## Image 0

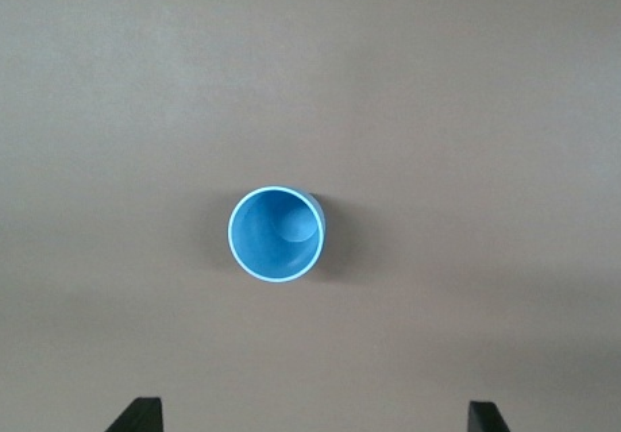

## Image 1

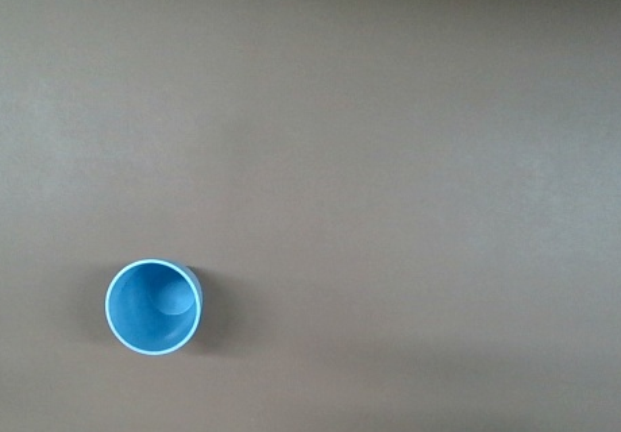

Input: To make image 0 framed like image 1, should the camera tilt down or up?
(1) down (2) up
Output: 2
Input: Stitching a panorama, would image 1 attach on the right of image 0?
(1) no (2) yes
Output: 2
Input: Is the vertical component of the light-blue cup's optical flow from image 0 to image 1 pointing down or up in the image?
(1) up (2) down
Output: 2
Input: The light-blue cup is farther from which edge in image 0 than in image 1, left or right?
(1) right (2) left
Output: 2
